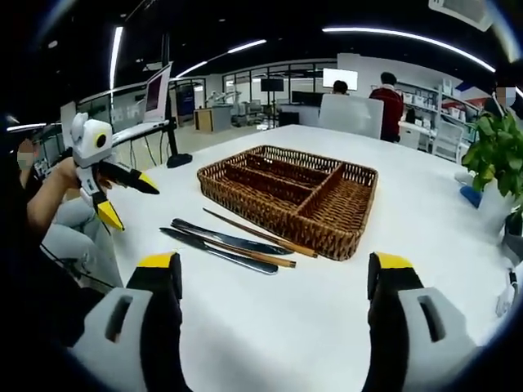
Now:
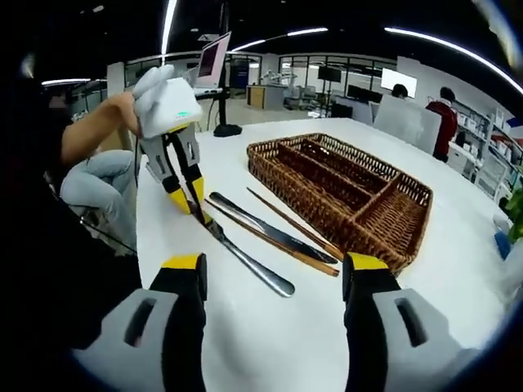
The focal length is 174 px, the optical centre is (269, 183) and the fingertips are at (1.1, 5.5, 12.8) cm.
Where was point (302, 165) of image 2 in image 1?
[248, 178]
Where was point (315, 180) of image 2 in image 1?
[263, 188]
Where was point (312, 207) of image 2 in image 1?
[260, 211]
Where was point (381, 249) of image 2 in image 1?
[326, 232]
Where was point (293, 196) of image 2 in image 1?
[243, 206]
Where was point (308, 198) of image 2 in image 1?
[255, 205]
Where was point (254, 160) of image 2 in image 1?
[205, 183]
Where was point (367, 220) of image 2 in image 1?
[315, 212]
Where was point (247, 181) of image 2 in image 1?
[202, 203]
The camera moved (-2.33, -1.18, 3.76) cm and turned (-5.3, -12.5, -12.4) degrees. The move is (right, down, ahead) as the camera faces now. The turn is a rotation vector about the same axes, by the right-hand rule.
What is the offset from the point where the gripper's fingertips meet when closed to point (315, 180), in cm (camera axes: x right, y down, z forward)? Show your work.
Match in image 1: (263, 188)
Lens distortion: too large to triangulate
Depth by eye ≈ 33.3 cm
Right of the camera ≈ 9.0 cm
Down from the camera ≈ -0.7 cm
From the fingertips = (right, down, depth) − fingertips = (9.0, -0.7, 33.3) − (1.1, 5.5, 12.8) = (7.9, -6.2, 20.5) cm
Between the fingers? no
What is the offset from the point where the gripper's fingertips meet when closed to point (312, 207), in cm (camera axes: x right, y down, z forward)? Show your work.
Match in image 1: (260, 211)
Lens distortion: too large to triangulate
Depth by eye ≈ 24.0 cm
Right of the camera ≈ 6.1 cm
Down from the camera ≈ 3.3 cm
From the fingertips = (right, down, depth) − fingertips = (6.1, 3.3, 24.0) − (1.1, 5.5, 12.8) = (5.0, -2.2, 11.2) cm
Between the fingers? no
